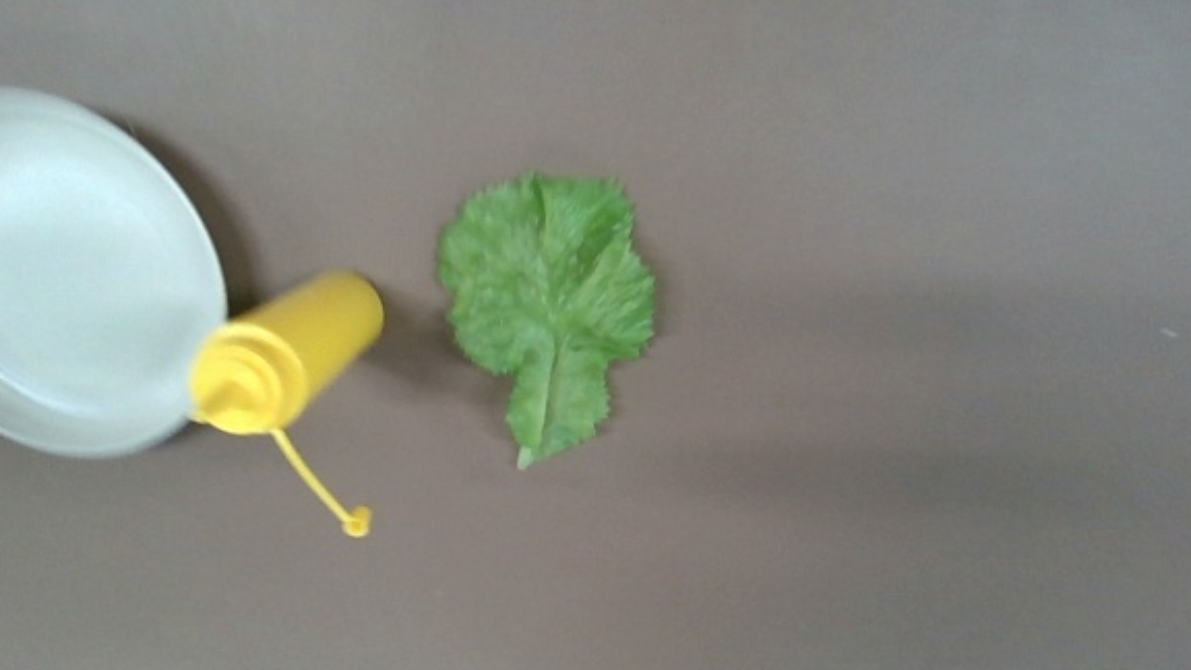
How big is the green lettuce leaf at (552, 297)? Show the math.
Physical size ≈ 14.6 cm
Edges: (513, 180), (596, 429)
Size in the image = √((596 − 513)² + (429 − 180)²) = 262 px
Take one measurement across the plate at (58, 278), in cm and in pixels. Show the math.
Physical size ≈ 20.2 cm
Edges: (62, 100), (62, 453)
Size in the image = 453 − 100 = 353 px
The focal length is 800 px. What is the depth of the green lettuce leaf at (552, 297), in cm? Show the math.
Depth = focal length × physical size / size in the image = 800 × 14.6 / 262 = 44.6 cm
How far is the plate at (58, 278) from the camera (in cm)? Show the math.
Depth = focal length × physical size / size in the image = 800 × 20.2 / 353 = 45.8 cm
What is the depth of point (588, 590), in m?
0.518
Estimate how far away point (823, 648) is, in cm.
52.5
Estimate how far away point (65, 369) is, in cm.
47.5
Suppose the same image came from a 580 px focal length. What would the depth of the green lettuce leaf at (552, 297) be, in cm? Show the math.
Depth = focal length × physical size / size in the image = 580 × 14.6 / 262 = 32.3 cm
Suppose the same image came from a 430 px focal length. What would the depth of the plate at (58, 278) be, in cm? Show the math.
Depth = focal length × physical size / size in the image = 430 × 20.2 / 353 = 24.6 cm
